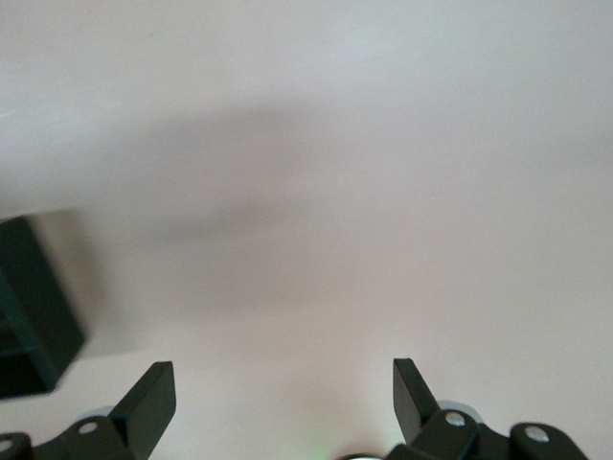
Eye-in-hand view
Depth of the box at pixel column 29, row 316 from the viewer?
Answer: 0.470 m.
Less than 0.8 m from the camera: is that where point column 205, row 343 is?
Answer: Yes.
If I'm looking through this camera, how far away is point column 102, row 387?
Answer: 0.648 m.
Point column 89, row 209 farther than point column 488, row 58 by?
Answer: 0.082 m.
